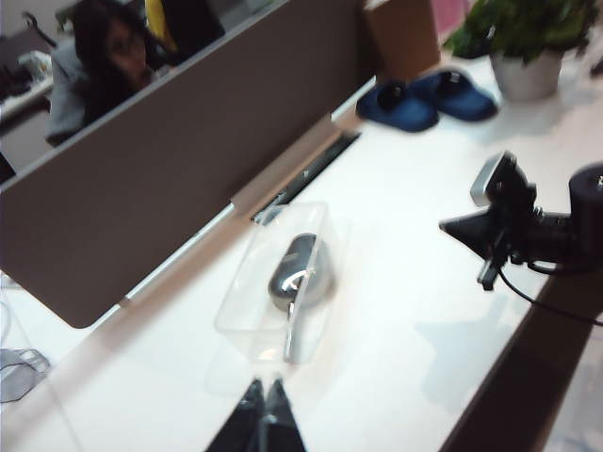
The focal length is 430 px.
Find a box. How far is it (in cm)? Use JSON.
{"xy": [239, 312], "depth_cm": 79.3}
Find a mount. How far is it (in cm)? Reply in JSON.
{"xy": [504, 212], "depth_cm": 50.7}
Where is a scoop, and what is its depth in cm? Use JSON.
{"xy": [300, 270], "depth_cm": 75.5}
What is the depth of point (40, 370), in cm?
86.6
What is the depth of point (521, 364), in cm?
57.1
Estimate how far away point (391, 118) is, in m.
1.10
